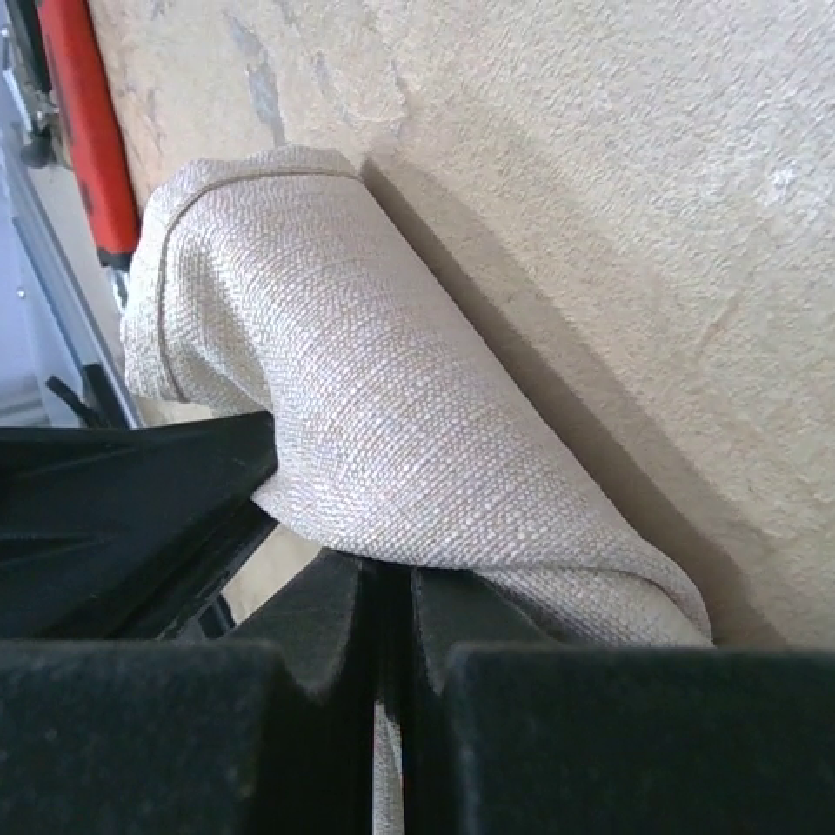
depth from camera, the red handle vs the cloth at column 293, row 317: farther
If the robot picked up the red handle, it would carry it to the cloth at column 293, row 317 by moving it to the right in the frame.
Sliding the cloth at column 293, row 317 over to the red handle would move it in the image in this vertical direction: up.
